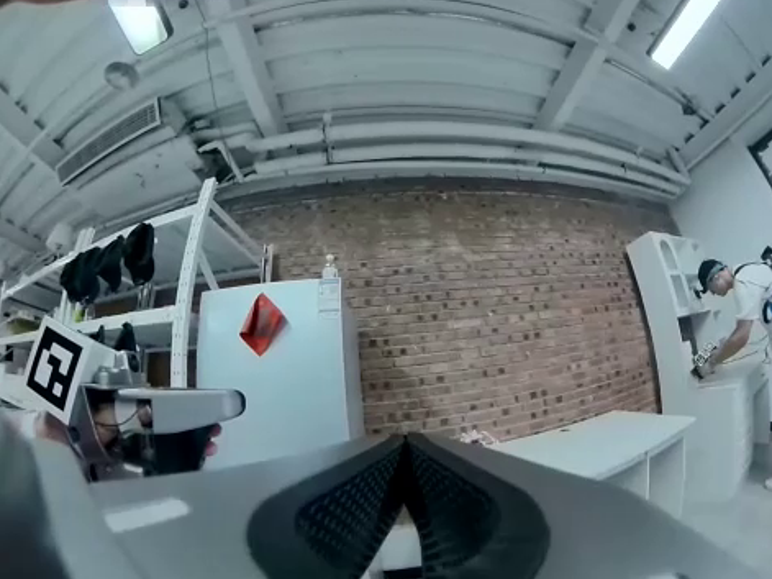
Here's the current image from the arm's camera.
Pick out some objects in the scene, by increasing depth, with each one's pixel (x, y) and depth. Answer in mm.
white refrigerator: [304, 394], 672 mm
red cloth: [264, 320], 708 mm

